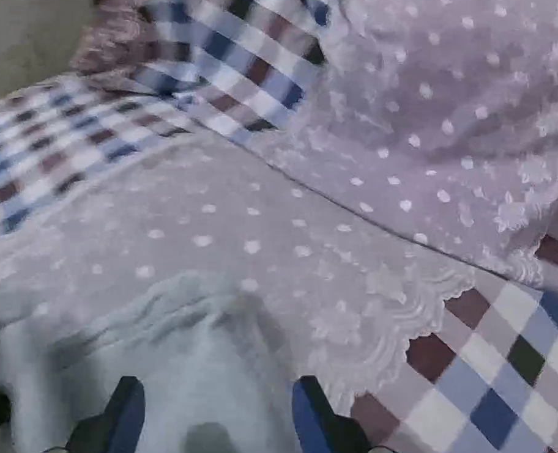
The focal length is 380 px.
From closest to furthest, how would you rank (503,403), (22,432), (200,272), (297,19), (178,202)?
(22,432) < (503,403) < (200,272) < (178,202) < (297,19)

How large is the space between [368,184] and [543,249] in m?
0.14

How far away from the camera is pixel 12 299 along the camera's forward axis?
18.5cm

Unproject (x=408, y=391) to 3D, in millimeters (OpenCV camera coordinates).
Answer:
(64, 74, 158)

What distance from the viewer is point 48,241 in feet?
0.73

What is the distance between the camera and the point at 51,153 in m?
0.30

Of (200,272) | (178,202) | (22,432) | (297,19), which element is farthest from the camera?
(297,19)

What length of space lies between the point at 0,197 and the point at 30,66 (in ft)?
2.13

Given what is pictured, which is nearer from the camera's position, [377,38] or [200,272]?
[200,272]

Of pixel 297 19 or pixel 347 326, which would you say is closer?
pixel 347 326

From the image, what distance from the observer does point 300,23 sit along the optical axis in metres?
0.31

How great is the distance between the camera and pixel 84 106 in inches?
14.67

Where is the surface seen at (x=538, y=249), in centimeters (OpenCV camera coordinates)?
(18.3, 0.7, 21.7)

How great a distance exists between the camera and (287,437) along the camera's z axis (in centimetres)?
14.1

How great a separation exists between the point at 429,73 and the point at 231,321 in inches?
8.79

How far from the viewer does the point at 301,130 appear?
31.6 cm

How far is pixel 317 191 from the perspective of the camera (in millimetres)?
268

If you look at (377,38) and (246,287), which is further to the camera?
(377,38)

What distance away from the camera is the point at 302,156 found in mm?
294

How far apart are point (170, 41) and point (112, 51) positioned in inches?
3.06

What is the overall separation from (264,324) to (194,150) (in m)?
0.17

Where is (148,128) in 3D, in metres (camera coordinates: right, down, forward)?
(-0.117, -0.094, 0.326)

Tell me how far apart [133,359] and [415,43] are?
0.28 m
